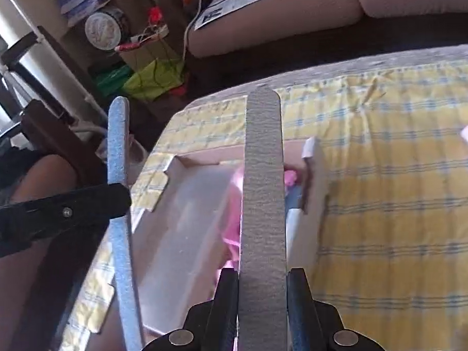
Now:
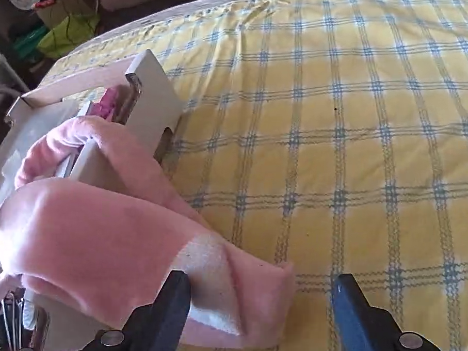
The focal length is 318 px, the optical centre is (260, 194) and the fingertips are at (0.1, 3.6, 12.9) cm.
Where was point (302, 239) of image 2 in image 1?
[431, 275]
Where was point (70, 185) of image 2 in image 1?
[288, 246]
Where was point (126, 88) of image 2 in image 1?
[303, 169]
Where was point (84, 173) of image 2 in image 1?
[295, 238]
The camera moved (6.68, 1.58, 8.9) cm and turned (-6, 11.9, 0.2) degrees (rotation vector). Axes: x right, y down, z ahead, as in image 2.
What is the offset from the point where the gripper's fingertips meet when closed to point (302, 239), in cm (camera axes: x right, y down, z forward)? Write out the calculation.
In image 1: (431, 275)
Lens distortion: too large to triangulate
Estimated depth ~ 16.4 cm
Right of the camera = (x - centre x) * depth / focal length = (302 - 260) * 16.4 / 318 = 2.2 cm
Down from the camera = (y - centre y) * depth / focal length = (239 - 194) * 16.4 / 318 = 2.3 cm
From the fingertips = (right, down, depth) - fingertips = (2.2, 2.3, 16.4) - (0.1, 3.6, 12.9) = (2.1, -1.3, 3.5) cm
Between the fingers? no
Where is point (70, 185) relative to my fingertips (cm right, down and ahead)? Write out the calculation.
In image 1: (288, 246)
Lens distortion: too large to triangulate
Estimated depth ~ 12.7 cm
Right of the camera ~ -8.7 cm
Down from the camera ~ -0.5 cm
From the fingertips = (right, down, depth) - fingertips = (-8.7, -0.5, 12.7) - (0.1, 3.6, 12.9) = (-8.8, -4.1, -0.2) cm
Between the fingers? no
